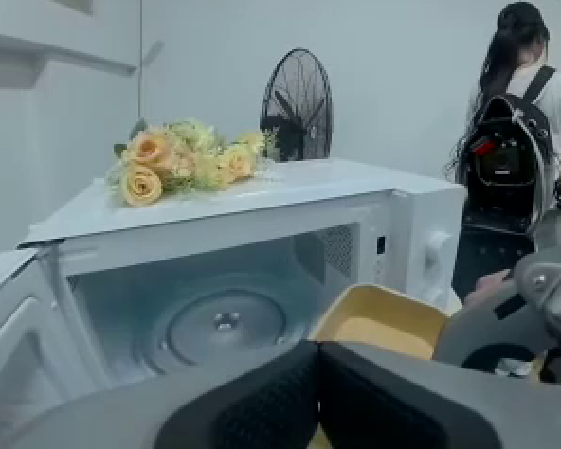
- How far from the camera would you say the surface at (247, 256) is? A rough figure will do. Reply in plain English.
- Looking through the camera, the surface at (247, 256) is about 53 cm away.
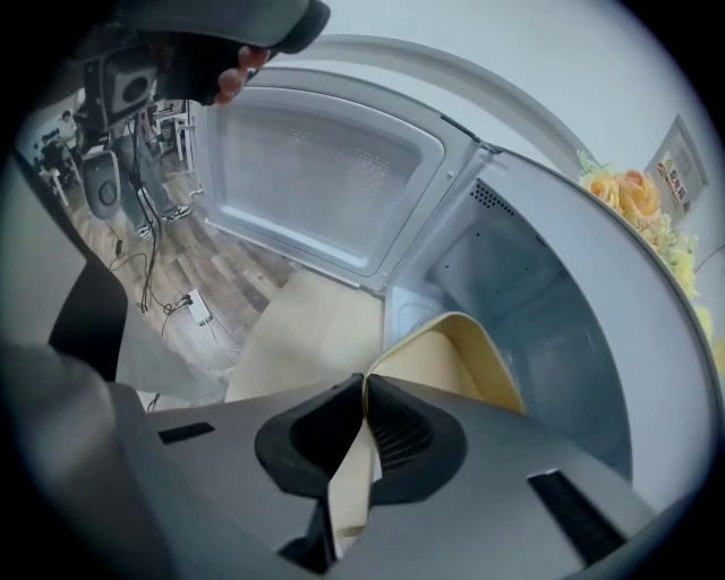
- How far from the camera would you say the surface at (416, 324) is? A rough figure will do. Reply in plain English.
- Looking through the camera, the surface at (416, 324) is about 23 cm away.
